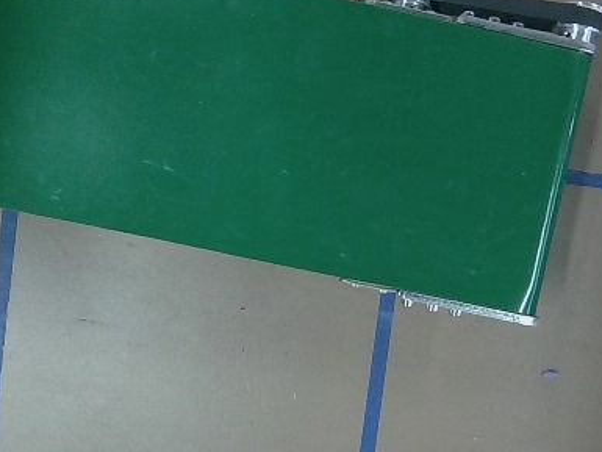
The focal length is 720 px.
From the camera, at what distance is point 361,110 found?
0.393m

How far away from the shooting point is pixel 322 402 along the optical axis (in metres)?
0.476

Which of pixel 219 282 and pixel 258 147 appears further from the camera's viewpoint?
pixel 219 282

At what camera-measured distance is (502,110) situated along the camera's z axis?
390mm

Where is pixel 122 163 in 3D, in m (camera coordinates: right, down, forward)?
(-0.096, -0.034, 0.399)

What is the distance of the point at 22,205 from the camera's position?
1.315ft

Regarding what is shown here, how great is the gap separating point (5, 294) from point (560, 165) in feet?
1.148

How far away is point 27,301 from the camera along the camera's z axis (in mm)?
475

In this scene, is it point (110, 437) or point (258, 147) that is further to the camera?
point (110, 437)

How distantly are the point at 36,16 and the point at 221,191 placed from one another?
13.5cm

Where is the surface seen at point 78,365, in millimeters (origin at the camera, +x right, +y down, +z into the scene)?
(-142, 89, 478)

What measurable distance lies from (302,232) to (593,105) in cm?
21.5

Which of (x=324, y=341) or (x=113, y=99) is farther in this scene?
(x=324, y=341)

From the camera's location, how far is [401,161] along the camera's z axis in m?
0.394

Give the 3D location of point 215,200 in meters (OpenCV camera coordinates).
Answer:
(-0.047, -0.014, 0.398)

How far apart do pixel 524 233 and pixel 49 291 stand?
0.297 m

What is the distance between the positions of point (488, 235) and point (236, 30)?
17.8 cm

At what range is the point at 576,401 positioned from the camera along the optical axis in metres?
0.473

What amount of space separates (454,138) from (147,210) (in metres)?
0.172

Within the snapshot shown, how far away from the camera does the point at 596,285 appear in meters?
0.467

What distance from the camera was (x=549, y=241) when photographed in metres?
0.397
